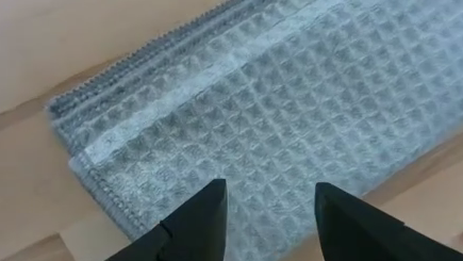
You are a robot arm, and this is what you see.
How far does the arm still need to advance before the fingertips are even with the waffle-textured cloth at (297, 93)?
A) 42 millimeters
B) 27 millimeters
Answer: A
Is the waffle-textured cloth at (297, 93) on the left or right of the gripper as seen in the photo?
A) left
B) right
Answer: B
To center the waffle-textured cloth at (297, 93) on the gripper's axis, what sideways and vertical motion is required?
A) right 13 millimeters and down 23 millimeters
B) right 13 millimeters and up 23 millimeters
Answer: B
